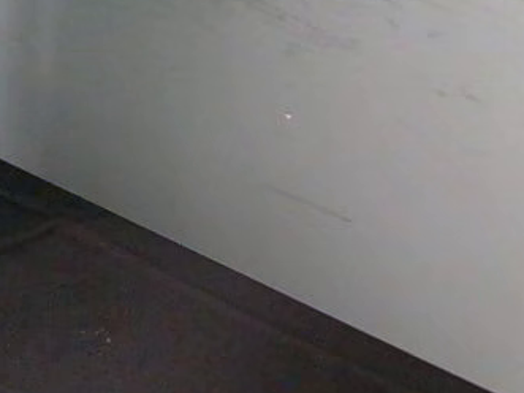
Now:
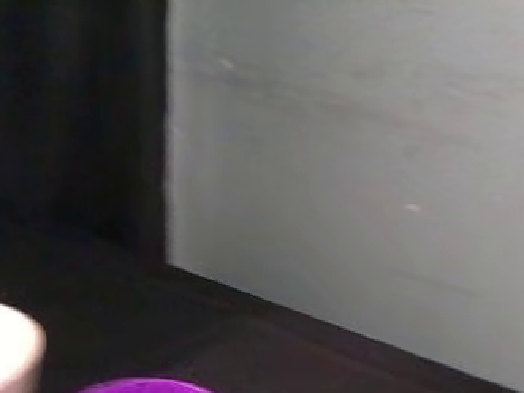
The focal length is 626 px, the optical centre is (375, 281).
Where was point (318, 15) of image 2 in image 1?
out of view
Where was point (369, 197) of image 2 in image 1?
[239, 96]
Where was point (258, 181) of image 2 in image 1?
[109, 59]
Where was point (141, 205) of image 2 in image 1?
out of view
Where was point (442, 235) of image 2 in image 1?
[316, 151]
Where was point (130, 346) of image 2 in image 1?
out of view
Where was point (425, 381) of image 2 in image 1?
[277, 320]
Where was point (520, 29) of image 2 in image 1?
out of view
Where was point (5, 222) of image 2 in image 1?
out of view
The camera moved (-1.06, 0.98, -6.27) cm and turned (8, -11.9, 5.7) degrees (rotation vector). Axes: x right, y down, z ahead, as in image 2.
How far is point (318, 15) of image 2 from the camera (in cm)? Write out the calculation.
Match in image 1: out of view, so can't triangulate
Depth ≈ 79.9 cm
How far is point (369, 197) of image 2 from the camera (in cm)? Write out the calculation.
Match in image 1: (239, 96)
Lens distortion: small
Corrected for the turn = (239, 96) rotated by (-8, 11.9, -5.7) degrees = (361, 199)
Parallax in x = 361 - 369 = -8 px, too small to triangulate
Depth ≈ 83.1 cm
